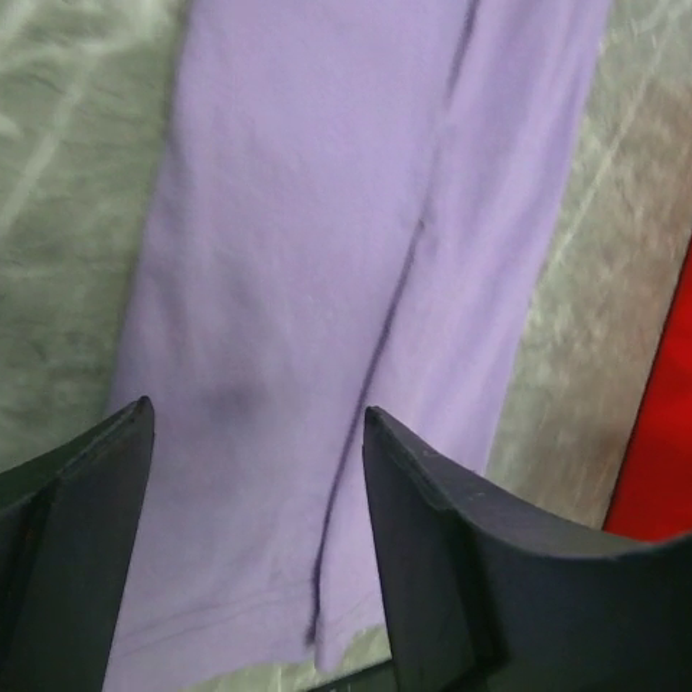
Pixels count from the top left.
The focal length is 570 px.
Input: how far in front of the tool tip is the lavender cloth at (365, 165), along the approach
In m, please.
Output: 0.115
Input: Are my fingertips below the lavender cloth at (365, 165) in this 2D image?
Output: yes
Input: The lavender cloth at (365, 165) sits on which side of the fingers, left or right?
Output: right
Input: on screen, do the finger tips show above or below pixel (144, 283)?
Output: below
